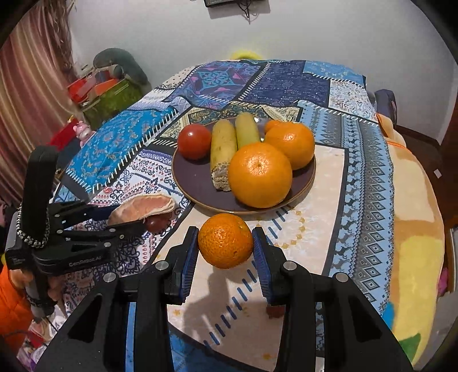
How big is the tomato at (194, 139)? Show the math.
Actual span ~ 5.1 cm
Edges: (194, 123), (194, 160)
Span in the image = 160 - 123 = 37 px
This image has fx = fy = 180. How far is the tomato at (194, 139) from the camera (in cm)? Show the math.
Distance = focal length * actual span / span in the image = 180 * 5.1 / 37 = 24.8 cm
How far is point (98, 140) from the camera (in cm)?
33.2
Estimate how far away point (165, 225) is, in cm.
20.1
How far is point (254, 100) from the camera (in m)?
0.371
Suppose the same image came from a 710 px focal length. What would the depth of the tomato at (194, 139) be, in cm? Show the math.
Distance = focal length * actual span / span in the image = 710 * 5.1 / 37 = 97.9 cm
